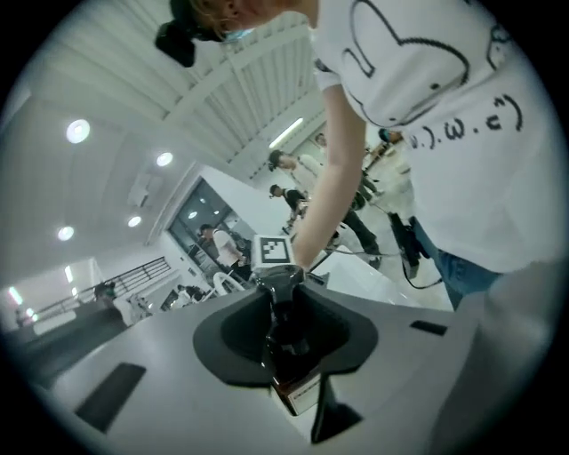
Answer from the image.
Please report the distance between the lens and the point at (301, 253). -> Approximately 0.28 m.
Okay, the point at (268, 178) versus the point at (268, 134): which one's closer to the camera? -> The point at (268, 134).
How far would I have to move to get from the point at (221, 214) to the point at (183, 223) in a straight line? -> Approximately 1.88 m.
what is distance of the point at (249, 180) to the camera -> Approximately 4.21 m.
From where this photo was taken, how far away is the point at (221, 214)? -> Approximately 4.88 m.
